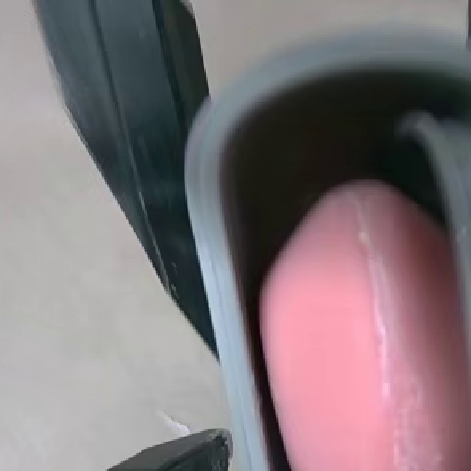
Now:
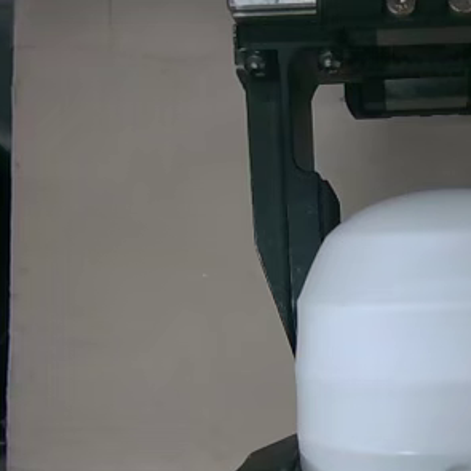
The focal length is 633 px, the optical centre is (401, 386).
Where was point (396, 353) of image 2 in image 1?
moved
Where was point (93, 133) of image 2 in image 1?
out of view
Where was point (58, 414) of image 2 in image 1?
out of view
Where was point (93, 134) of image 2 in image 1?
out of view
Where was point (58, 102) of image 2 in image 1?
out of view
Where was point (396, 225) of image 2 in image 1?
moved
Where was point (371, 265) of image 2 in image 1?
moved
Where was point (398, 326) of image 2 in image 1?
moved
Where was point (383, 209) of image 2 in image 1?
moved
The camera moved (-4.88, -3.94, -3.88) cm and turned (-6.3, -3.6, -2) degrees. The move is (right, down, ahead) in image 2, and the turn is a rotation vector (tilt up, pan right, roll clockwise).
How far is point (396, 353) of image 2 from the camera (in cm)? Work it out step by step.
In image 1: it moved, so can't triangulate
Depth by eye ≈ 7.5 cm
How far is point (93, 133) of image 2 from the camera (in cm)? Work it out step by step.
In image 1: out of view, so can't triangulate
Depth by eye ≈ 20.2 cm
